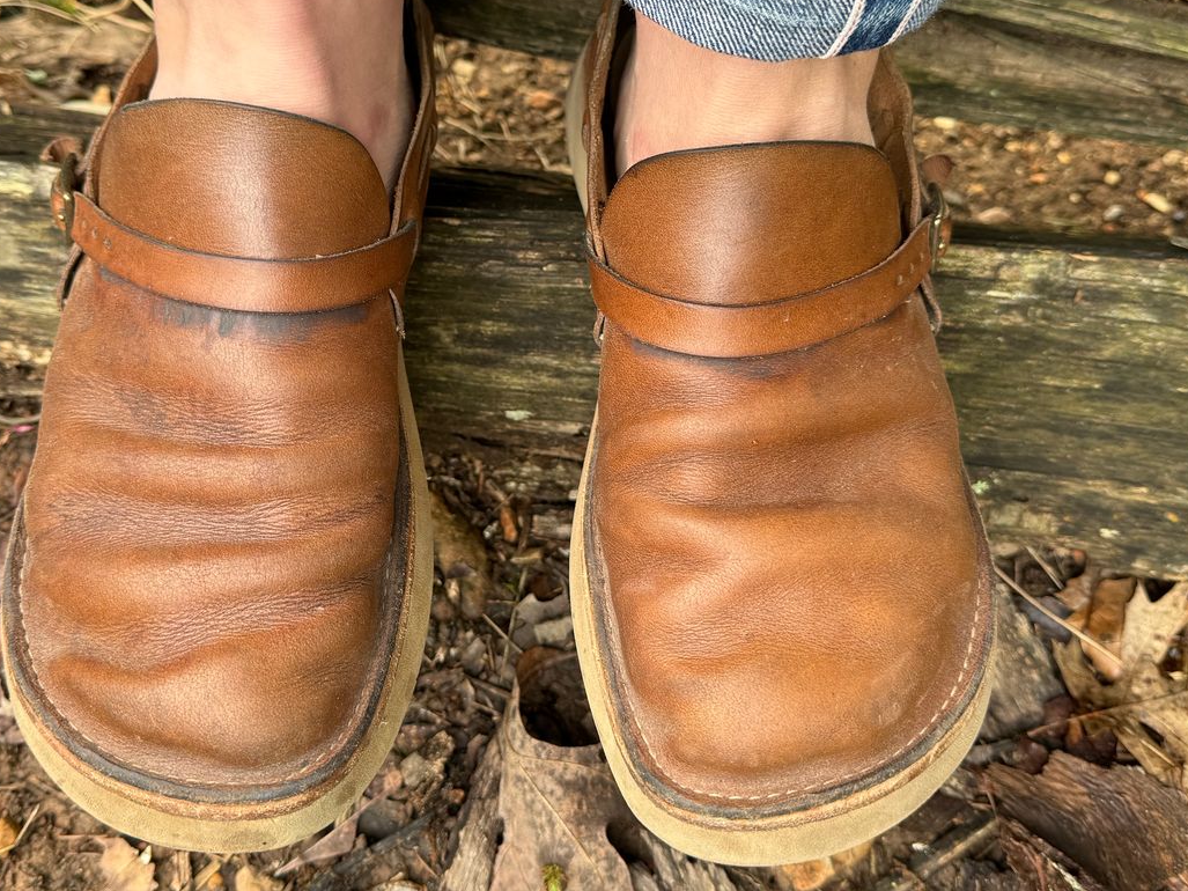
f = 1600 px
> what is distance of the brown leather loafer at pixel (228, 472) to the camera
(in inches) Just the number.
18.4
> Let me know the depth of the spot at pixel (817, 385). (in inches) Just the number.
18.6
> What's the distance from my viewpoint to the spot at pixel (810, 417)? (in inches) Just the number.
18.6
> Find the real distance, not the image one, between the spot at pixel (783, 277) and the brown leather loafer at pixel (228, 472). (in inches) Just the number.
6.7
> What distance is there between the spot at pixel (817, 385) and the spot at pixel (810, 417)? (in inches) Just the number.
0.4
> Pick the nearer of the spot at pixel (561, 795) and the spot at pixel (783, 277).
spot at pixel (783, 277)
